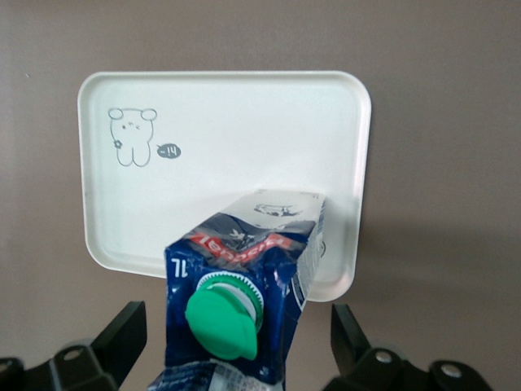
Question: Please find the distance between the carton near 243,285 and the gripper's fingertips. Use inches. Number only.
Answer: 1.4

